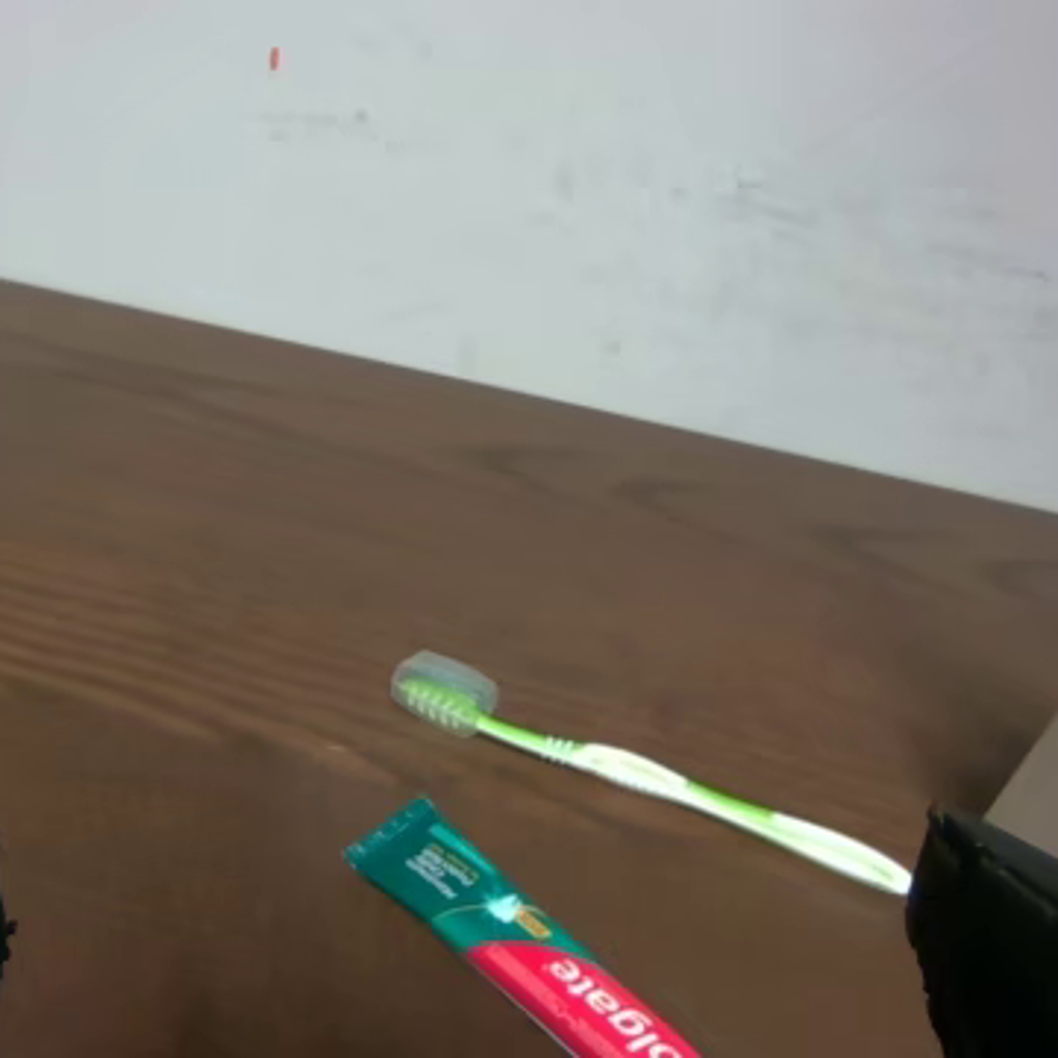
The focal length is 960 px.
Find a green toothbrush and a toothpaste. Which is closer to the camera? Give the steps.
Green toothbrush: pixel (442, 689), depth ≈ 35.5 cm
Toothpaste: pixel (415, 856), depth ≈ 29.1 cm
Depths: 29.1 < 35.5
Answer: toothpaste
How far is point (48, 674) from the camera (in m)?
0.34
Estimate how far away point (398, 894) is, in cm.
28.4
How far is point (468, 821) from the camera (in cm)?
31.7
